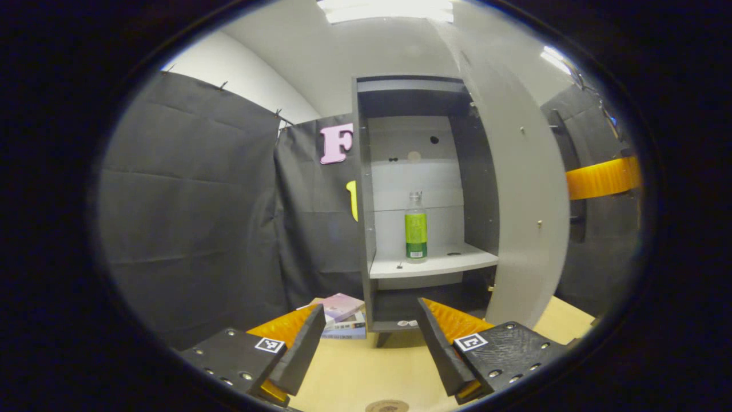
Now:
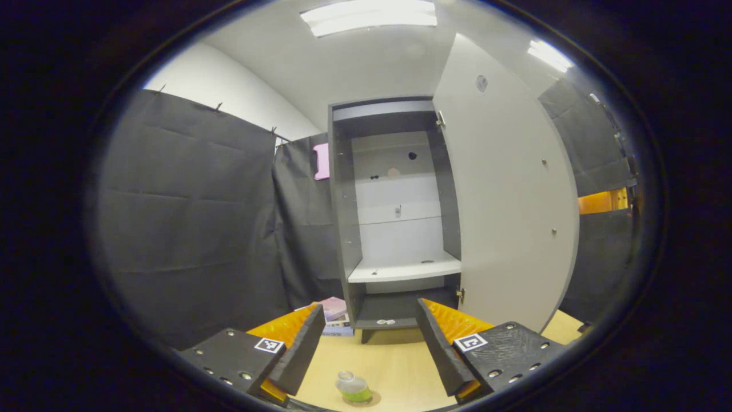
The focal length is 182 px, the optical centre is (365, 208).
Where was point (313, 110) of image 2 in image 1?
[317, 97]
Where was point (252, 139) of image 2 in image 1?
[255, 119]
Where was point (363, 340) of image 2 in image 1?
[379, 343]
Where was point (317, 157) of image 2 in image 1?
[324, 140]
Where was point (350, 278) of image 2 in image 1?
[371, 272]
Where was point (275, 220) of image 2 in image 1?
[276, 206]
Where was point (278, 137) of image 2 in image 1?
[282, 120]
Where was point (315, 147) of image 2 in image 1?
[323, 130]
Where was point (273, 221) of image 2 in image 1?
[273, 207]
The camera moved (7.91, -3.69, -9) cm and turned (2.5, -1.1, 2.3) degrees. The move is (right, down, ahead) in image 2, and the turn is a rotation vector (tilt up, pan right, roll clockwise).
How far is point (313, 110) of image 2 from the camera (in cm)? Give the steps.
Match in image 1: (317, 97)
Lens distortion: too large to triangulate
Estimated depth ≈ 243.1 cm
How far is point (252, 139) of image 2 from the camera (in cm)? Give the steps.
Match in image 1: (255, 119)
Lens distortion: too large to triangulate
Estimated depth ≈ 109.8 cm
